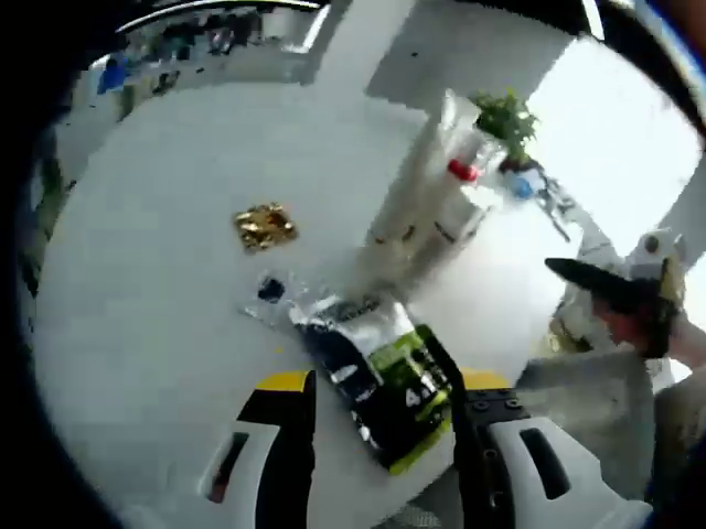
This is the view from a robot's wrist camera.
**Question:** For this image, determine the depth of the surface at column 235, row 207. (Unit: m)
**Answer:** About 0.237 meters

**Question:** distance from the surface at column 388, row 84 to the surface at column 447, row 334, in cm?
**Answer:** About 321.1 centimeters

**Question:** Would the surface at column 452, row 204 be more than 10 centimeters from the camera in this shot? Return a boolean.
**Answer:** True

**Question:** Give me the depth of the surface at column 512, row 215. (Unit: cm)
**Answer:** About 53.3 centimeters

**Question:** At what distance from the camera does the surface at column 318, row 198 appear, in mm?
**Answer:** About 294 millimeters

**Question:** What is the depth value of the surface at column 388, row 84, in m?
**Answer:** About 2.294 meters

